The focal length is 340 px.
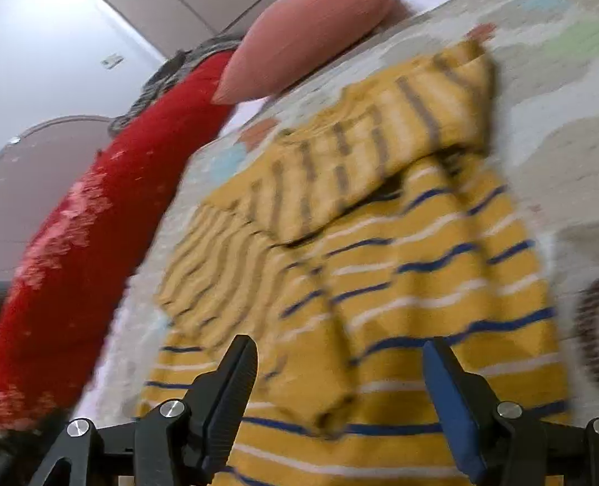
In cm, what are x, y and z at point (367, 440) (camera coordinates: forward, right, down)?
(13.3, 2.8, 8.9)

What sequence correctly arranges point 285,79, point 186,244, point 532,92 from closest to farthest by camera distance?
point 532,92
point 186,244
point 285,79

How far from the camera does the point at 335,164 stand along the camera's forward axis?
0.31 m

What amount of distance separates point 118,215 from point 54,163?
3.759 ft

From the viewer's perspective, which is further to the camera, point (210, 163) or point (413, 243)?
point (210, 163)

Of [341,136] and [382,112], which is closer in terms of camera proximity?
[382,112]

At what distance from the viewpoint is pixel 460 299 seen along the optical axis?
0.15 m

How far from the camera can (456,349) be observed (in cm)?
13.8

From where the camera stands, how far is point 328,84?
0.50 m

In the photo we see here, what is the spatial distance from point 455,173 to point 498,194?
3.5 centimetres

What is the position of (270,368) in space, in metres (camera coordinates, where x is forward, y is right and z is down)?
(0.218, -0.021, 0.084)

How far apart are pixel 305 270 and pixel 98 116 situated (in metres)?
1.88

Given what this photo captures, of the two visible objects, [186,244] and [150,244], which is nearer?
[186,244]

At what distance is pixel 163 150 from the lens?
713 mm

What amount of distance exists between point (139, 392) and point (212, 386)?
354 mm

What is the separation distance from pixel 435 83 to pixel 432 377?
9.80 inches

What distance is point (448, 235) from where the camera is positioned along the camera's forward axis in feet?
0.56

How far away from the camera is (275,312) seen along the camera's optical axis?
0.25 metres

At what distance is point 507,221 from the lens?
0.17 meters

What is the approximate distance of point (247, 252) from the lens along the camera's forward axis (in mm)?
338

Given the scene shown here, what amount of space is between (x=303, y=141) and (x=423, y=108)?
6.55 inches

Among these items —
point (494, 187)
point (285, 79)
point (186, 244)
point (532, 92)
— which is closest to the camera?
point (494, 187)

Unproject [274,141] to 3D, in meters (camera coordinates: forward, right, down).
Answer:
(0.488, -0.039, -0.149)
